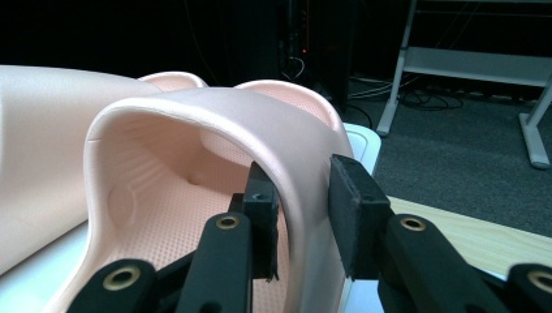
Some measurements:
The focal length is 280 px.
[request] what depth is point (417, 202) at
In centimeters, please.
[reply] 125.9 cm
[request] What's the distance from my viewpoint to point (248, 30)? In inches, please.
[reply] 59.4 in
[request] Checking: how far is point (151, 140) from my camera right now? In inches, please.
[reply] 6.2 in
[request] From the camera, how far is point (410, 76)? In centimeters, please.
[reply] 190.3 cm
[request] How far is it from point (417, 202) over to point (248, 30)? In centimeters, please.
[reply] 120.0 cm
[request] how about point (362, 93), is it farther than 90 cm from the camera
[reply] Yes
